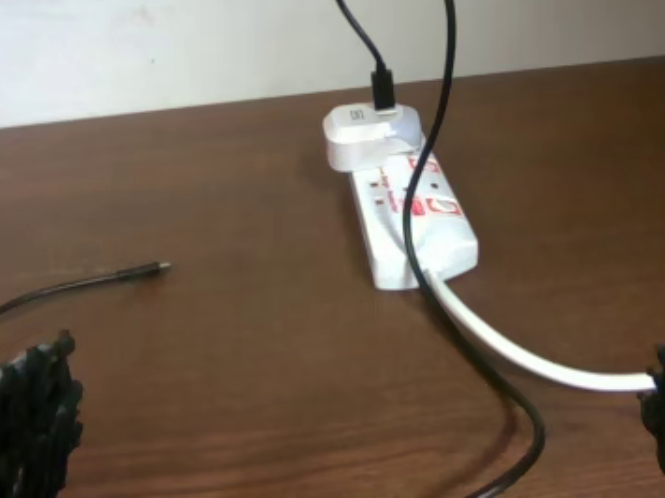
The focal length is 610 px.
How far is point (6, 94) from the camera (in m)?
0.580
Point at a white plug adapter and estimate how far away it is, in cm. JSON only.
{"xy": [369, 133], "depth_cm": 42.6}
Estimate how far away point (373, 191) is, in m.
0.409
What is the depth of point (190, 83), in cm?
60.4
